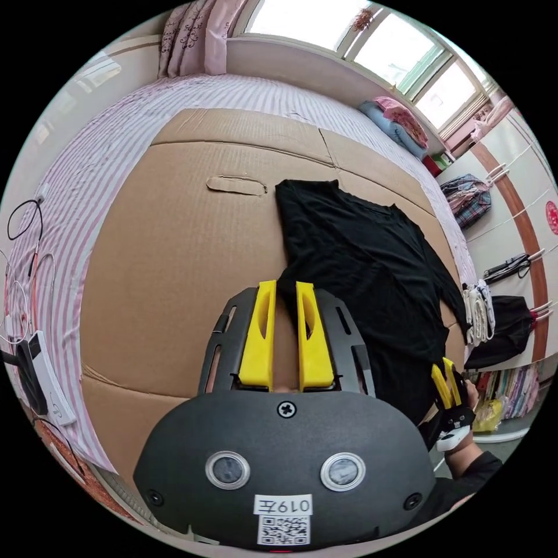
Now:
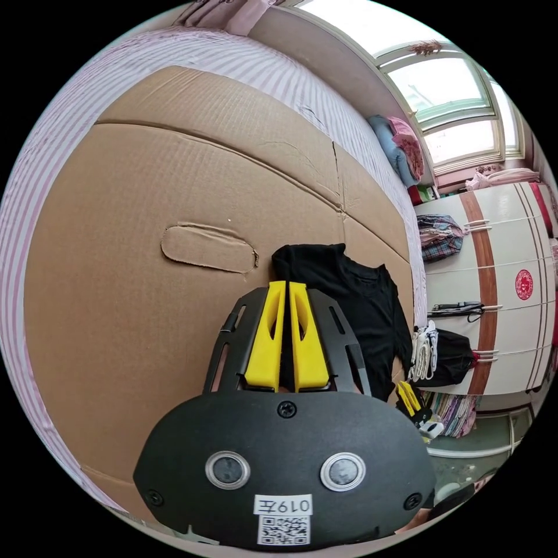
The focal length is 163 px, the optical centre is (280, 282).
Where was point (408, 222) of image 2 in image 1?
[427, 186]
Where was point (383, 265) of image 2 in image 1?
[393, 204]
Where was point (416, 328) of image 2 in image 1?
[465, 285]
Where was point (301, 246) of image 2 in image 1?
[298, 181]
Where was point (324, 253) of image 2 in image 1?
[320, 186]
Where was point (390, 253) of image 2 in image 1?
[404, 201]
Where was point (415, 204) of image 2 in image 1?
[435, 174]
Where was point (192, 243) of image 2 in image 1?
[224, 183]
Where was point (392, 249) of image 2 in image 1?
[406, 199]
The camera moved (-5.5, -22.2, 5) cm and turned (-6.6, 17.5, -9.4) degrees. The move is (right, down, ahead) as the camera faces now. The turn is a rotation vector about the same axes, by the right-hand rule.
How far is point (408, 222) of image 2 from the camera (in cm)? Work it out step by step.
In image 1: (427, 186)
Lens distortion: too large to triangulate
Estimated depth ≈ 111.0 cm
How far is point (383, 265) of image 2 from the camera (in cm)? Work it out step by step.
In image 1: (393, 204)
Lens distortion: too large to triangulate
Estimated depth ≈ 49.8 cm
